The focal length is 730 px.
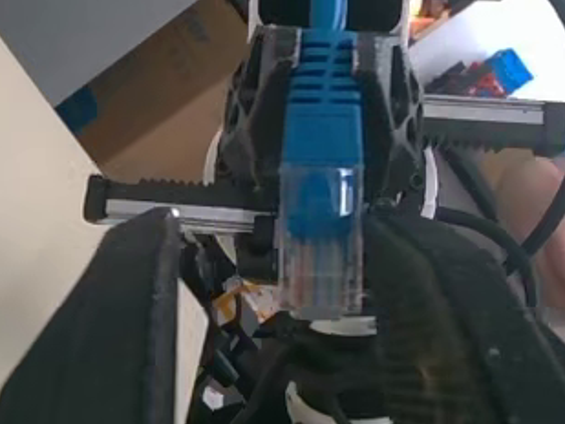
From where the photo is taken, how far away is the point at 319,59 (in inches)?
4.68

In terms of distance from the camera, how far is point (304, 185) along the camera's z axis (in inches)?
4.10

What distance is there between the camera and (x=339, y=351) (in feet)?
0.991

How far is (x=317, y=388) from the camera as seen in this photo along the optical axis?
30.9cm

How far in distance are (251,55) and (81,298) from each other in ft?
0.412

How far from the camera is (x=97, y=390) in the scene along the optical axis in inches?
2.53

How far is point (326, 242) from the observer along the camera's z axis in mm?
105

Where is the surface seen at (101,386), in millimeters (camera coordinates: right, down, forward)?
(-16, 16, 65)

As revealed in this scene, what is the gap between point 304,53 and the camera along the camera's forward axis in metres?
0.120

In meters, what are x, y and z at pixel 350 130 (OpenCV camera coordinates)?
(0.010, -0.012, 0.111)

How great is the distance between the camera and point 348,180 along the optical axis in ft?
0.345

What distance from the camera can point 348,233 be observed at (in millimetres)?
105

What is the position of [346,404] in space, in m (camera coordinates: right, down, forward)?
(0.025, 0.079, 0.304)
